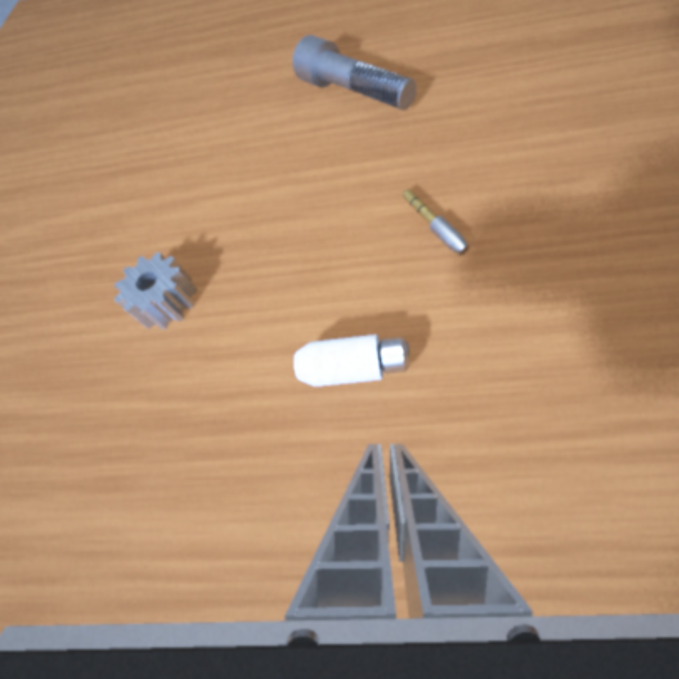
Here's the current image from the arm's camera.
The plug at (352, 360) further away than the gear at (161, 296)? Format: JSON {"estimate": false}
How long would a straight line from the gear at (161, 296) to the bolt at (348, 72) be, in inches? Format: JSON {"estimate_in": 7.5}
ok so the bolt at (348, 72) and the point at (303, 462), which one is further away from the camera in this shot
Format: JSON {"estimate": "bolt at (348, 72)"}
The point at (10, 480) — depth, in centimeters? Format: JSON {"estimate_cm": 26.7}
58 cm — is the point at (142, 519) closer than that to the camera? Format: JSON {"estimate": true}
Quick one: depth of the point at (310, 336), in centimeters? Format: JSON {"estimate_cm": 26.3}
